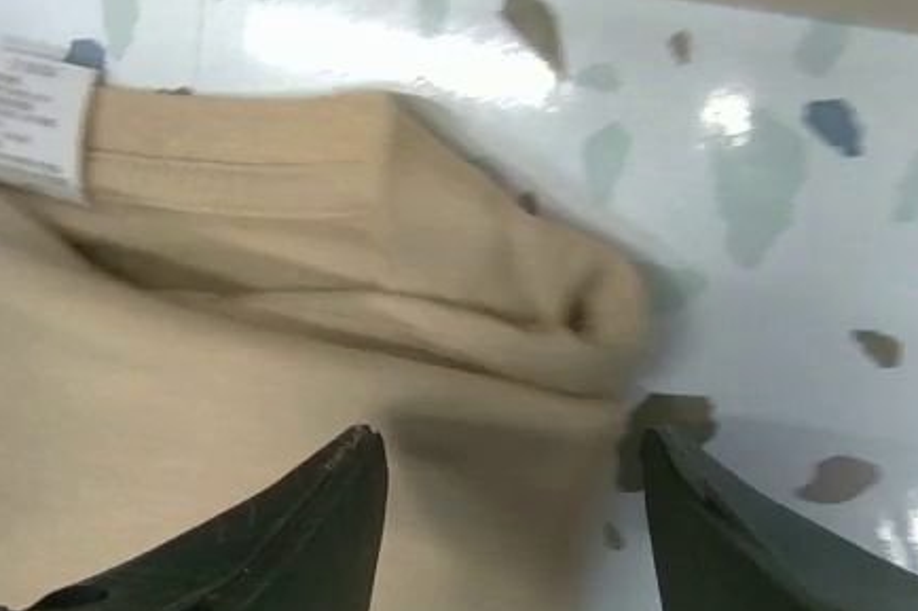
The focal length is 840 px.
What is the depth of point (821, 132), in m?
0.136
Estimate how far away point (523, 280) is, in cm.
14.9
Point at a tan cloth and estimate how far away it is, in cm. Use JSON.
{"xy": [282, 273], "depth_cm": 16.7}
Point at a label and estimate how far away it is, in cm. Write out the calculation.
Pixel: (28, 119)
Edge pixels: (25, 188), (38, 57)
Apparent size = sqrt((38 - 25)^2 + (188 - 57)^2) = 132 px
Actual size ≈ 2.9 cm
Distance from the camera = focal length * actual size / apparent size = 840 * 2.9 / 132 = 18.5 cm
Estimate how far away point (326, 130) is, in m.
0.158
